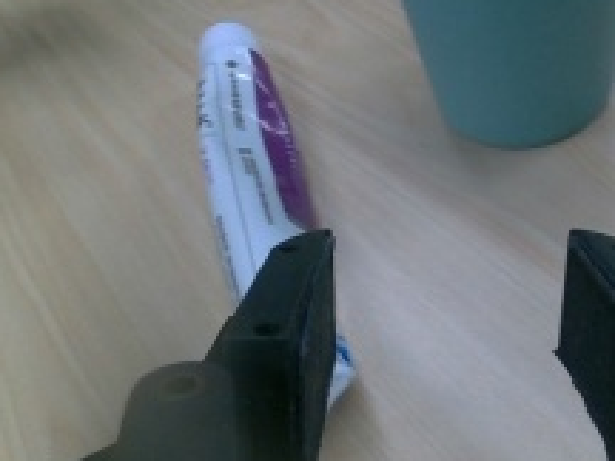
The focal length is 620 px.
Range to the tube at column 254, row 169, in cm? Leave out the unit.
22.1
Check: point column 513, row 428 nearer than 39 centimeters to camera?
Yes.
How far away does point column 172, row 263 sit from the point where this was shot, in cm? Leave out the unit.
24.0
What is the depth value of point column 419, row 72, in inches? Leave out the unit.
10.4
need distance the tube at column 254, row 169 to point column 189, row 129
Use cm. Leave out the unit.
8.1
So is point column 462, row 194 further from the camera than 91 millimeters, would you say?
Yes.
